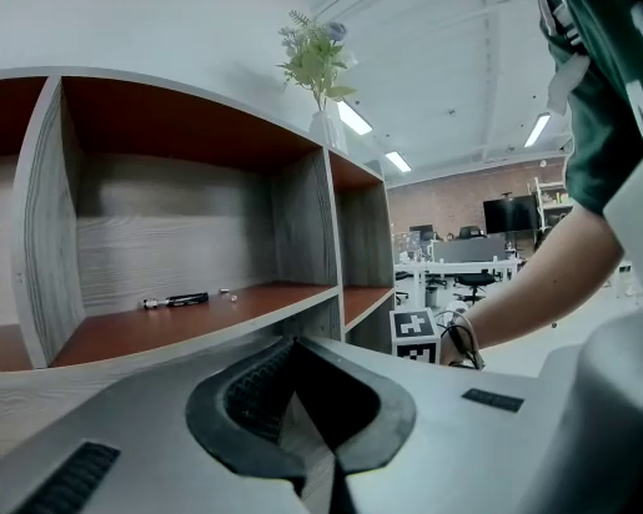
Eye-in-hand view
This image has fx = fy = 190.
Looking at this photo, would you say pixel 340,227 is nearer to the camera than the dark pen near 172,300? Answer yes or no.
No.

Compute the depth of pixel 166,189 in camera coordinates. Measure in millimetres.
198 mm.

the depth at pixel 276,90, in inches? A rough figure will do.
14 in.

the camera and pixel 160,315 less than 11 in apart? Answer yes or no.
Yes.

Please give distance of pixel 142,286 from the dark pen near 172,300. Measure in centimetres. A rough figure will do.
4 cm.

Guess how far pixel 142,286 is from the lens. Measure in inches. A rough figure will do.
7 in.

